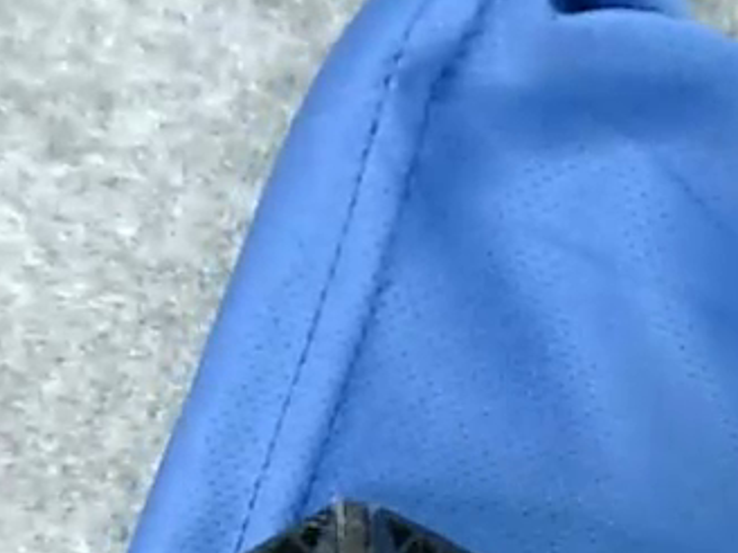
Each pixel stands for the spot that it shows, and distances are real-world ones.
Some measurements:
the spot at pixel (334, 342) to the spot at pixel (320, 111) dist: 3 cm
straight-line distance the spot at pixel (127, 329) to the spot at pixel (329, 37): 4 cm
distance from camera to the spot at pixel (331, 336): 12 cm
